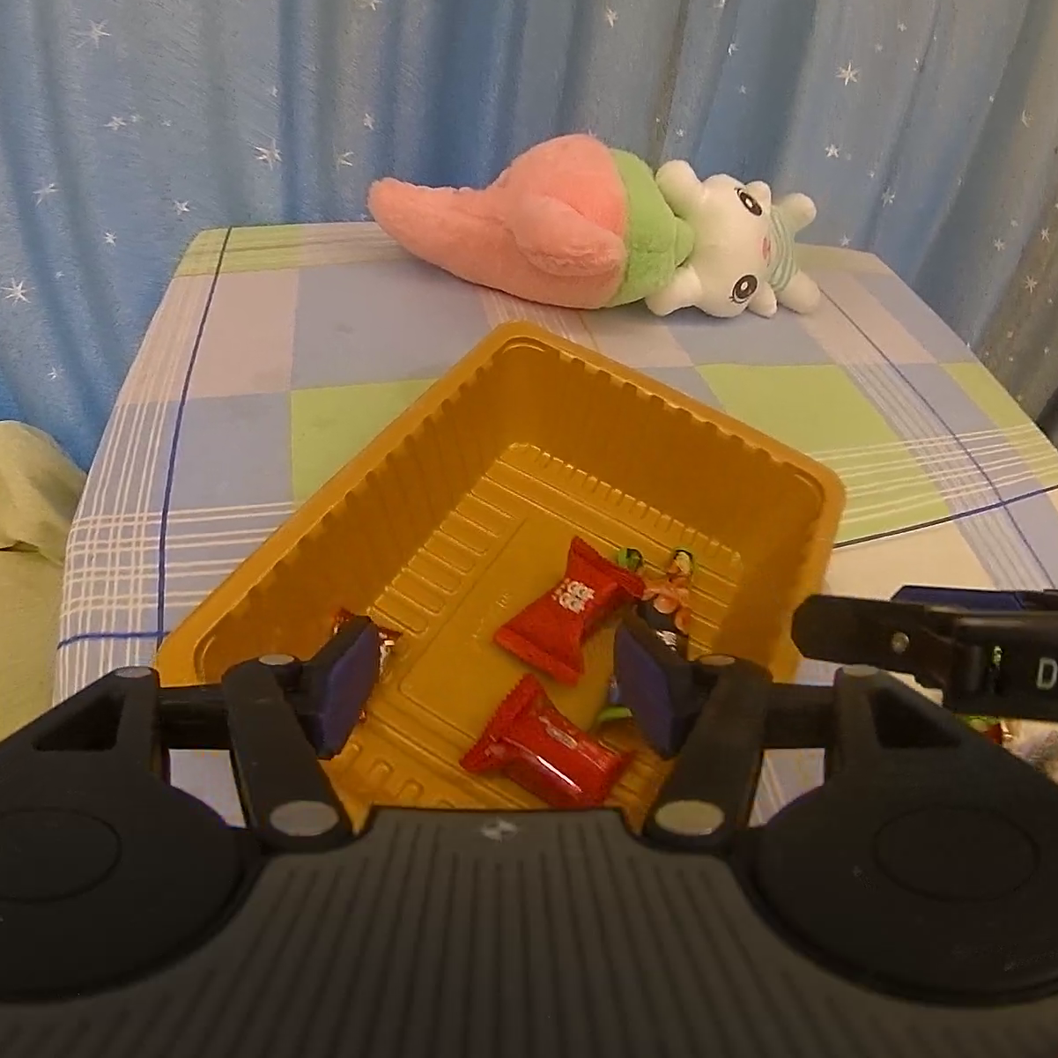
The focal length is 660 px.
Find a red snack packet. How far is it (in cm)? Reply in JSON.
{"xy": [551, 630], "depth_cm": 29.2}
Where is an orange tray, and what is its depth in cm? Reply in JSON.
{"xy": [541, 443], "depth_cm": 39.0}
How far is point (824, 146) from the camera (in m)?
0.65
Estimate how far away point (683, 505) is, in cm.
36.3
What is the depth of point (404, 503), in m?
0.32
